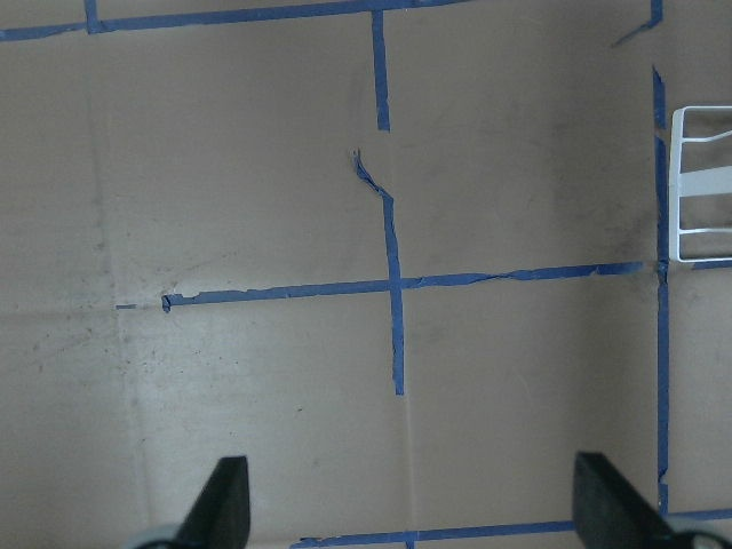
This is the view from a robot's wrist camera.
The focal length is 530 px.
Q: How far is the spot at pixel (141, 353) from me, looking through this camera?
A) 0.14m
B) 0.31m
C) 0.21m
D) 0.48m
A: D) 0.48m
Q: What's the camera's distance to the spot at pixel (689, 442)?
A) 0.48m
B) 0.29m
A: A) 0.48m
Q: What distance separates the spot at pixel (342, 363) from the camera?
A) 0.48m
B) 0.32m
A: A) 0.48m
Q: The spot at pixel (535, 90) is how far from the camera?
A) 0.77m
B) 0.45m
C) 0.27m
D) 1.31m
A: B) 0.45m
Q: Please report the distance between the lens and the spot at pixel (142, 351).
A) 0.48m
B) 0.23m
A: A) 0.48m
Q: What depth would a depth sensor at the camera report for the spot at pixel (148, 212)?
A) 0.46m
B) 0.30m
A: A) 0.46m
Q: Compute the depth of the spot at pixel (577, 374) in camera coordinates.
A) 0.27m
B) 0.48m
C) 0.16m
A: B) 0.48m
